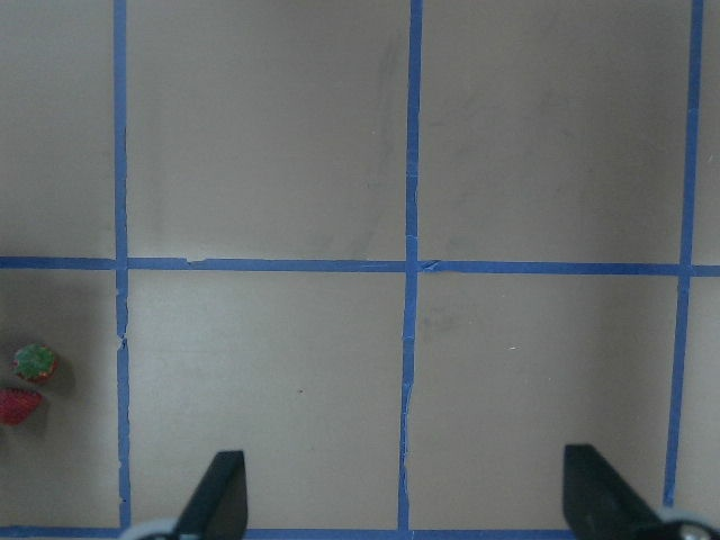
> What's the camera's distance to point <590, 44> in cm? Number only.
43.1
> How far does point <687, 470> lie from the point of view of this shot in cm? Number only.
46.3
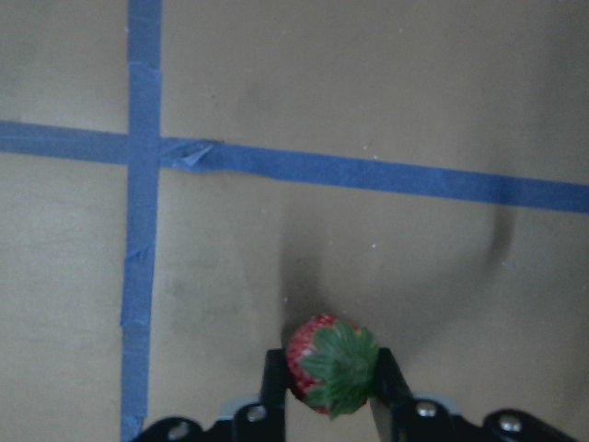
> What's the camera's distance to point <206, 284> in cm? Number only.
15.2
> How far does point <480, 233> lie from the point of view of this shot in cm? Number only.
15.1
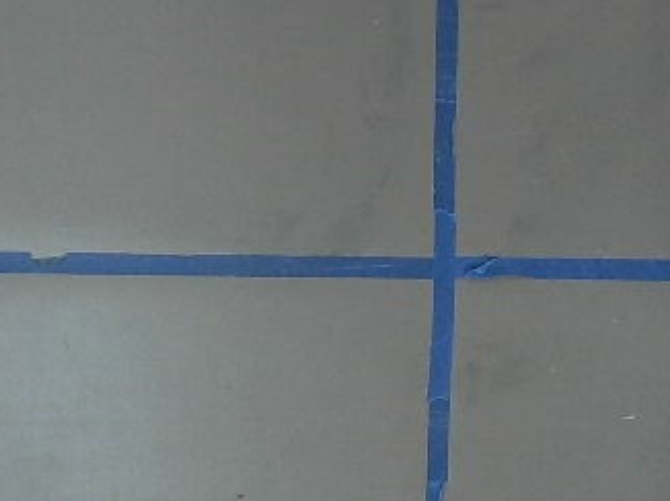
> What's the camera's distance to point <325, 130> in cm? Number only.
43.6
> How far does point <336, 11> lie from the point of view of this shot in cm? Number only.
43.4
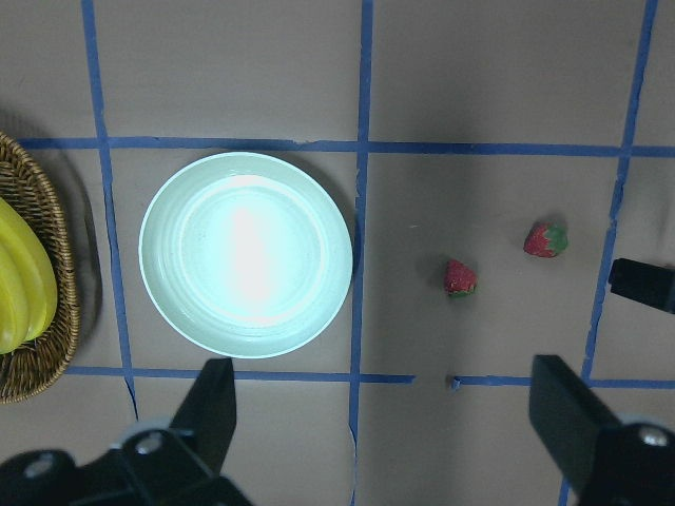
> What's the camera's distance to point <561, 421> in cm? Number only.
12.4
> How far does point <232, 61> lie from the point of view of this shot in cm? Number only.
42.9
